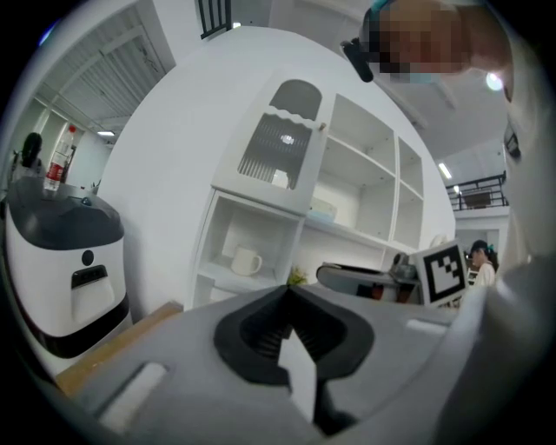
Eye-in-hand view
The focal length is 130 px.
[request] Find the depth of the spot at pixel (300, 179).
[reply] roughly 39.0 centimeters
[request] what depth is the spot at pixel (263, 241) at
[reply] roughly 62.0 centimeters
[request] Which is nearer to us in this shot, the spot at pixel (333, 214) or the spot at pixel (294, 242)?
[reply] the spot at pixel (294, 242)
